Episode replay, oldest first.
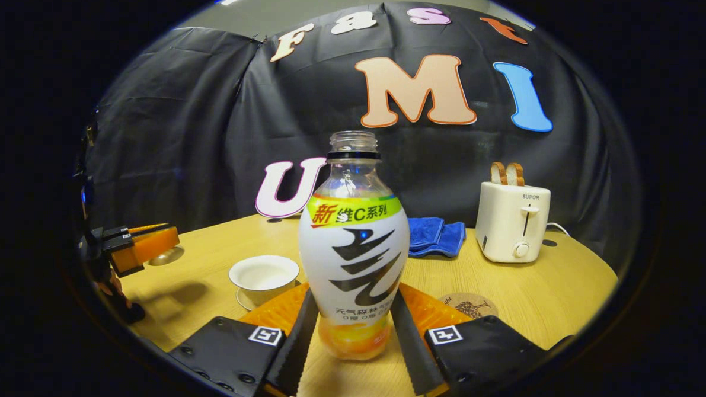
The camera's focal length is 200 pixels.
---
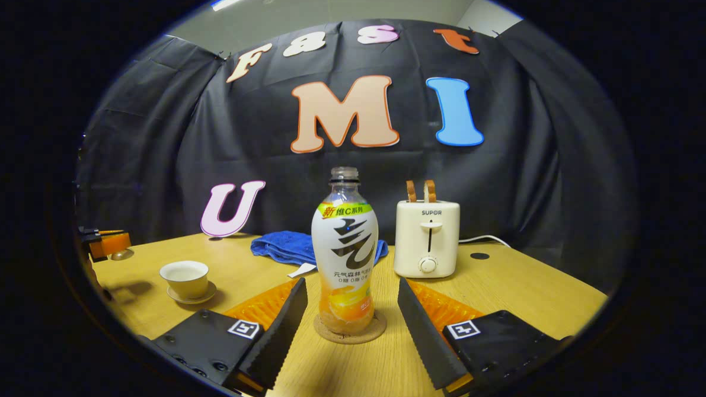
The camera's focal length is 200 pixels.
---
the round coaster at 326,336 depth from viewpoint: 0.179 m
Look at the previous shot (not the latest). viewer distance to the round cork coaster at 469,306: 0.191 m
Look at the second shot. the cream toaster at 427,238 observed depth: 0.347 m
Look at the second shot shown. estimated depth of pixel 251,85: 0.726 m
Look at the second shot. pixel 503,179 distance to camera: 0.511 m
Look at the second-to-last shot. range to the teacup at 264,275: 0.225 m
